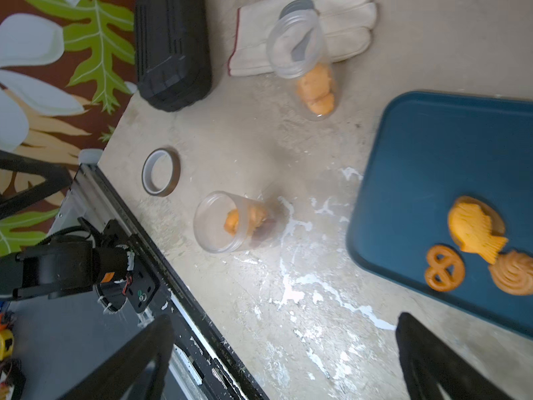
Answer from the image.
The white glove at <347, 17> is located 395 millimeters from the end effector's fingertips.
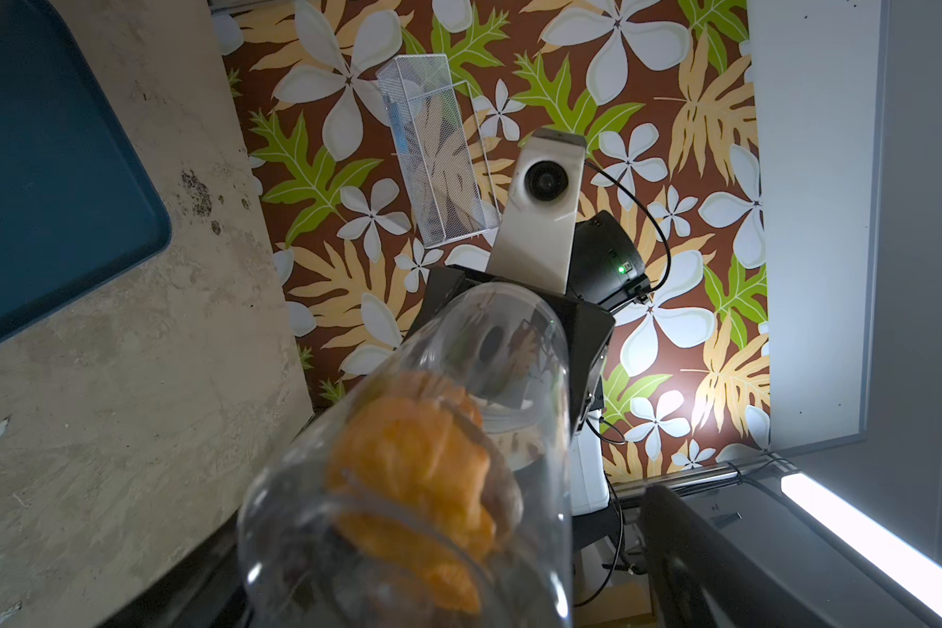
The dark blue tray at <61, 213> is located 411 millimeters from the end effector's fingertips.
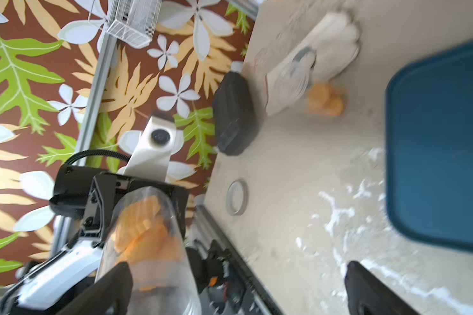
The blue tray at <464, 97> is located 326 millimeters from the end effector's fingertips.
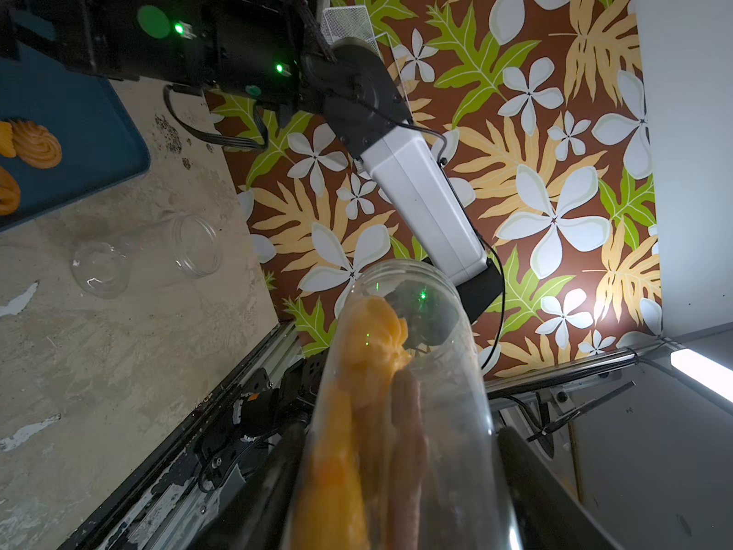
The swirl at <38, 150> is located 424 millimeters from the end effector's fingertips.
